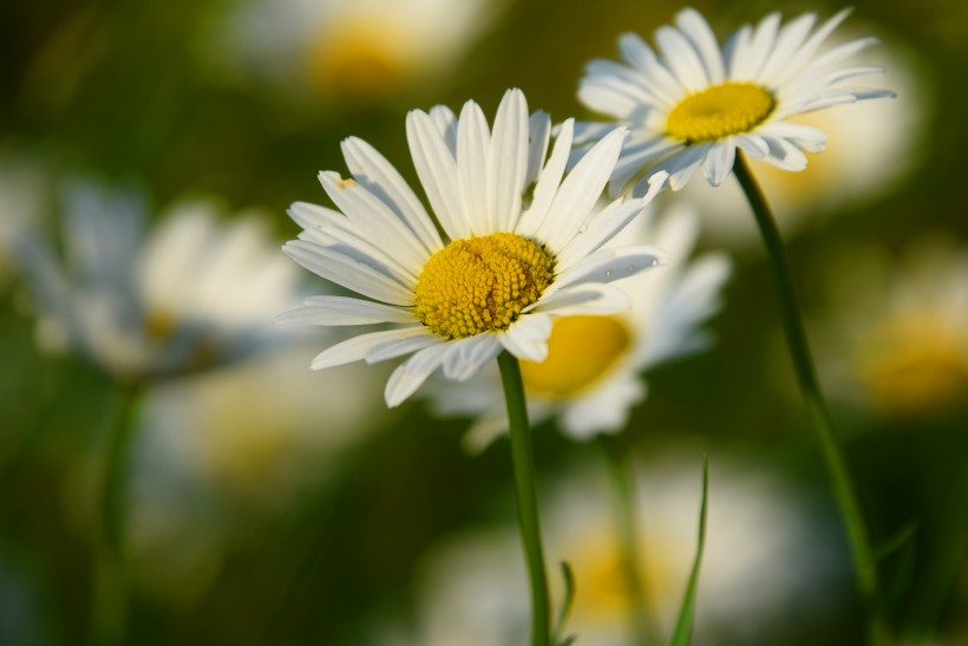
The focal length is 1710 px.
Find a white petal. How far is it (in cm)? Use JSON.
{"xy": [345, 312], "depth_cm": 18.6}
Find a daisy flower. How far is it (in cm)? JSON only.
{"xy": [479, 249], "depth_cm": 19.9}
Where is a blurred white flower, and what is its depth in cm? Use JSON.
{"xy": [720, 96], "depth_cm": 21.0}
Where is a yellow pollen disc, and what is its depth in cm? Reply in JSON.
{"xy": [481, 284], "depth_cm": 19.1}
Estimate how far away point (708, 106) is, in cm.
20.8
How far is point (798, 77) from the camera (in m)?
0.211
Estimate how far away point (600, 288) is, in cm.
18.1
